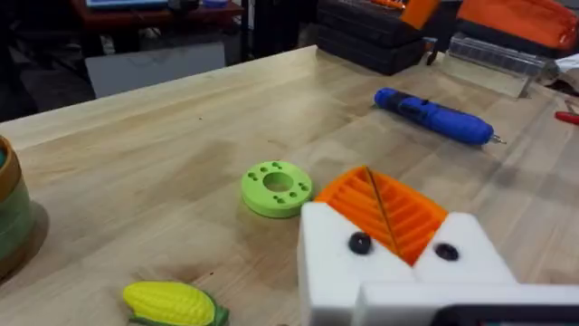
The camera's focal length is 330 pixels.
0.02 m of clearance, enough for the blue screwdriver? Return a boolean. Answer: false
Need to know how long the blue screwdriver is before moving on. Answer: Maybe 0.235 m.
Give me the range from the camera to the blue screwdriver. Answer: Roughly 0.545 m.
